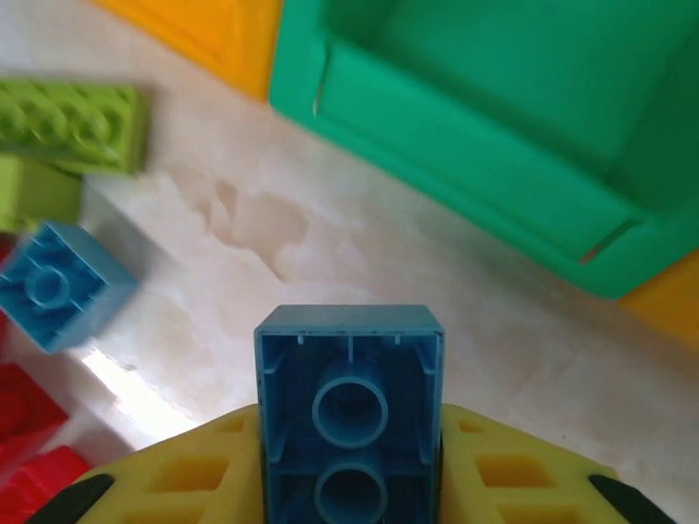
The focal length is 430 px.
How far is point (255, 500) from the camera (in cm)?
7.6
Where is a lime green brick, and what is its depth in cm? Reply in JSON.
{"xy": [81, 128], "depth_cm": 15.6}
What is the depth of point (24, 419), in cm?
15.2
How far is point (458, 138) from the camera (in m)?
0.12
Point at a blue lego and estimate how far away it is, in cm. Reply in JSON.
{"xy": [351, 376], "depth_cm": 7.6}
